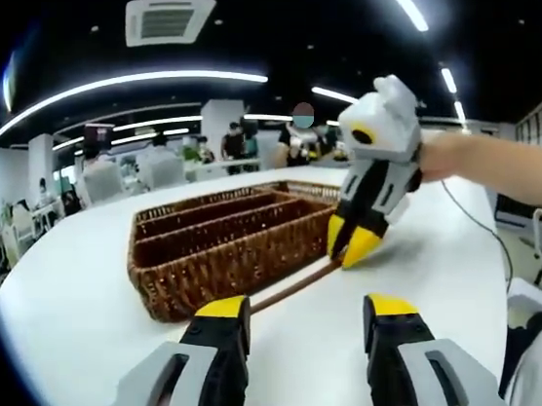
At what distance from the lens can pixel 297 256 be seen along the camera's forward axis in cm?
21.5

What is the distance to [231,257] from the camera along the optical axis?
0.170m

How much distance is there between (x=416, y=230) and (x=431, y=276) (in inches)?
5.07

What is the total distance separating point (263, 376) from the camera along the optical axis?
93 millimetres

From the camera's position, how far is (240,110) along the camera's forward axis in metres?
3.801

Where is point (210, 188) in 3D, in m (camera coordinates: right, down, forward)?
(-0.247, -0.060, 0.811)

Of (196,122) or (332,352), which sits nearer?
(332,352)

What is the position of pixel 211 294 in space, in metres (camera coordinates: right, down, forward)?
(-0.054, 0.078, 0.162)

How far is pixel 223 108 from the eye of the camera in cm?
364.9

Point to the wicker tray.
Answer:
[226,243]

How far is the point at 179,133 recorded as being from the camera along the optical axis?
3949 mm

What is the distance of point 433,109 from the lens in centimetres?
278.7

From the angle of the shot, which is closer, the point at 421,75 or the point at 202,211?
the point at 202,211

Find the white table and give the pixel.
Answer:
(70, 292)

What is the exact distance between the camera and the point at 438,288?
5.27 inches

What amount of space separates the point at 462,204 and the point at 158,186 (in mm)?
2313

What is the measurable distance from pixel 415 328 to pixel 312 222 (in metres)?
0.167

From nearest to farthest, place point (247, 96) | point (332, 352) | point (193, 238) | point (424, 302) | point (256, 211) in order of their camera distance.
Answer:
point (332, 352) → point (424, 302) → point (193, 238) → point (256, 211) → point (247, 96)

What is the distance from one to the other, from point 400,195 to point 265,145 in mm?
1815
